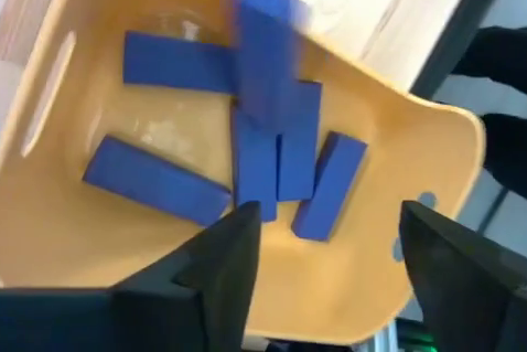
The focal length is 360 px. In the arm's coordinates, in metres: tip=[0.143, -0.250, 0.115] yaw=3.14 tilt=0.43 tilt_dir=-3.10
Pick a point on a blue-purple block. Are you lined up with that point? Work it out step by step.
Blue-purple block: at (253, 141)
Going straight down, the gripper lands at: (238, 133)
Error right in the picture ≈ 0.008 m
Error up in the picture ≈ -0.006 m
Picture right, in the arm's axes = (cos(yaw), sin(yaw)) = (cos(3.14), sin(3.14)) = (-1.000, 0.002)
Picture up, in the arm's axes = (-sin(yaw), cos(yaw)) = (-0.002, -1.000)
Move = error right × picture right + error up × picture up = 0.008 × (-1.000, 0.002) + (-0.006) × (-0.002, -1.000) = (-0.008, 0.006) m
New position = tip + move = (0.143, -0.250) + (-0.008, 0.006) = (0.135, -0.244) m
Distance to move = √((-0.008)² + 0.006²) = 0.010 m
Lined up (within 0.02 m)? 0.010 < 0.02, so yes
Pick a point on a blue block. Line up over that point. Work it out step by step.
Blue block: at (126, 170)
Going straight down, the gripper lands at: (238, 133)
Error right in the picture ≈ -0.061 m
Error up in the picture ≈ -0.013 m
Picture right, in the arm's axes = (cos(yaw), sin(yaw)) = (cos(3.14), sin(3.14)) = (-1.000, 0.002)
Picture up, in the arm's axes = (-sin(yaw), cos(yaw)) = (-0.002, -1.000)
Move = error right × picture right + error up × picture up = -0.061 × (-1.000, 0.002) + (-0.013) × (-0.002, -1.000) = (0.061, 0.013) m
New position = tip + move = (0.143, -0.250) + (0.061, 0.013) = (0.204, -0.237) m
Distance to move = √(0.061² + 0.013²) = 0.062 m
Lined up to begin with (within 0.02 m)? 0.062 ≥ 0.02, so no
